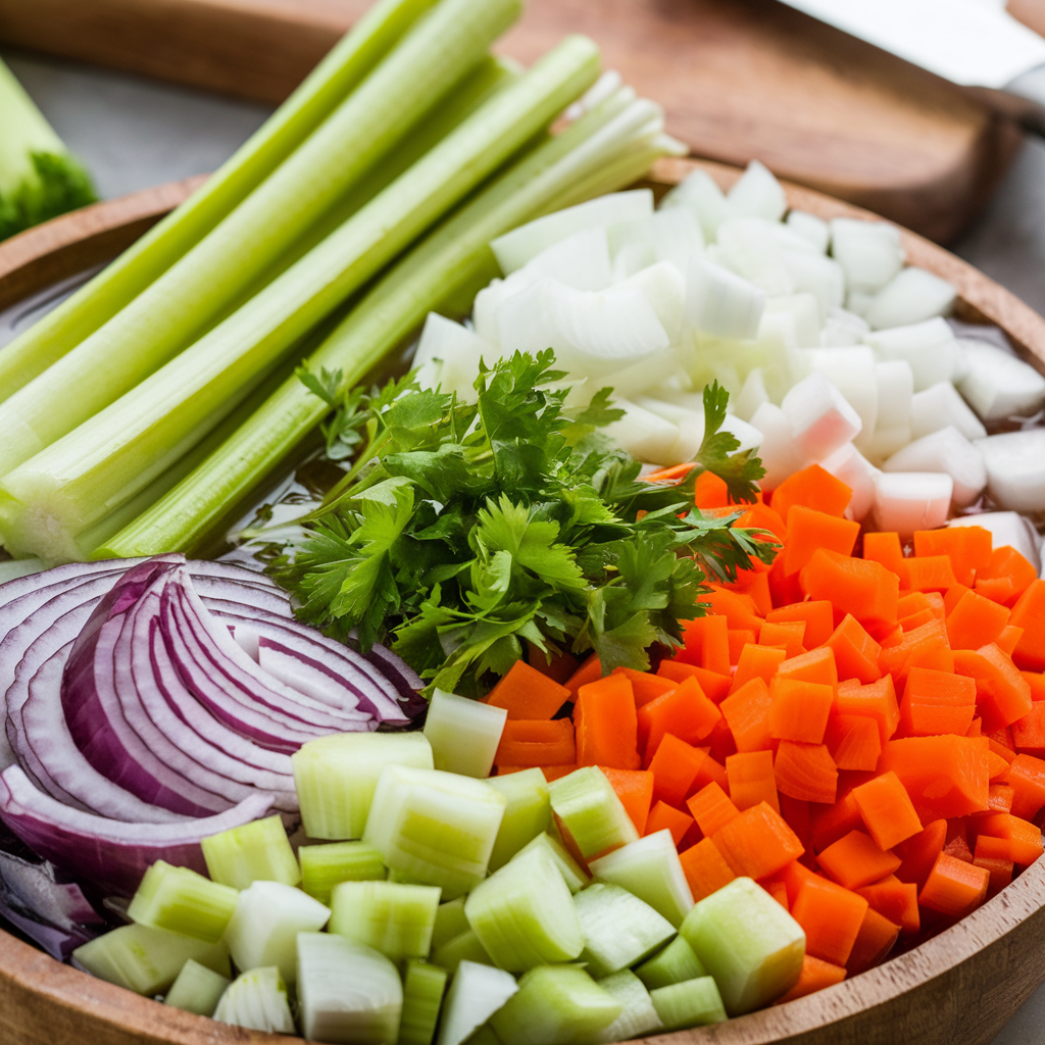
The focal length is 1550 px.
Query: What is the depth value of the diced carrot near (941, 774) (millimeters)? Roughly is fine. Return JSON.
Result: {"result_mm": 252}
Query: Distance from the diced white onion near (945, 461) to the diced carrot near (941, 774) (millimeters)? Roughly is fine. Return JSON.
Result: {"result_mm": 86}
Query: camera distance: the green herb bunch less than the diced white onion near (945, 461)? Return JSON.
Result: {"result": true}
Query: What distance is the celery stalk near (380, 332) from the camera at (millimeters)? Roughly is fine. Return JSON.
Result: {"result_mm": 326}
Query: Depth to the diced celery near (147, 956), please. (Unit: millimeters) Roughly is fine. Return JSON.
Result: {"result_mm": 232}
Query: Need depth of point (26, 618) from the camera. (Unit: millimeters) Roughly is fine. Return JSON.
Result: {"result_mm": 263}
